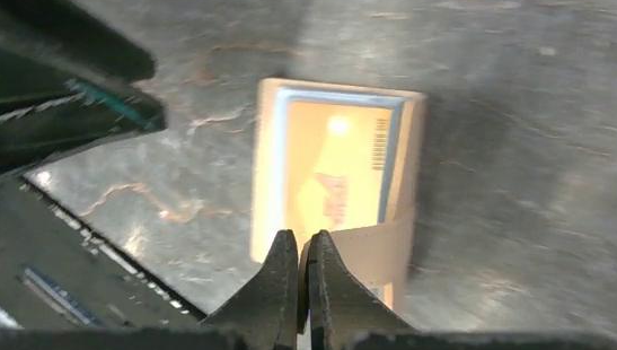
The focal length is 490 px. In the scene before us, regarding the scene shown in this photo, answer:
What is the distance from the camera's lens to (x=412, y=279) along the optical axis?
0.824ft

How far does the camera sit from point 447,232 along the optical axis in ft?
0.79

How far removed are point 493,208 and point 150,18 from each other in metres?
0.22

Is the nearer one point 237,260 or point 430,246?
point 430,246

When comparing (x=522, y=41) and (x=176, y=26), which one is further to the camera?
(x=176, y=26)

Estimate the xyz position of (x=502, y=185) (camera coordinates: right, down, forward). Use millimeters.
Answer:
(90, 5, 226)

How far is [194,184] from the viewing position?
0.980ft

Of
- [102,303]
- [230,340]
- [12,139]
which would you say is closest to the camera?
[230,340]

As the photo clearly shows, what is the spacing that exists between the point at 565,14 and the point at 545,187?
0.245 feet

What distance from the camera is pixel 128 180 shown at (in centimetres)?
32.1

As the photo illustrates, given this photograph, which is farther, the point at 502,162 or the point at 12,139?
the point at 502,162

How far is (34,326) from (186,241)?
173mm

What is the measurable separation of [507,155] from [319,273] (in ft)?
0.49

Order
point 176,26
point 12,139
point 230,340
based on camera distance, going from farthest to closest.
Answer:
point 176,26 > point 12,139 > point 230,340

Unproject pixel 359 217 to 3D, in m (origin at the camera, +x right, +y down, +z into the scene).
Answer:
(0.025, 0.021, 0.244)

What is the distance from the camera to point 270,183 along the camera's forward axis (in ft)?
0.88

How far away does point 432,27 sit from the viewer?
227mm

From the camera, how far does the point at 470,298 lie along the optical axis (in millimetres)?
241

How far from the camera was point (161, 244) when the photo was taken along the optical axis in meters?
0.32

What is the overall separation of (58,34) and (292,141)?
0.12m

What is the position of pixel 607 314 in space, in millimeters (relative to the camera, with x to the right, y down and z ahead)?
(135, 63, 216)

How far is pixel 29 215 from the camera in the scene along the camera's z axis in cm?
36.5

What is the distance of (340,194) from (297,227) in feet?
0.11
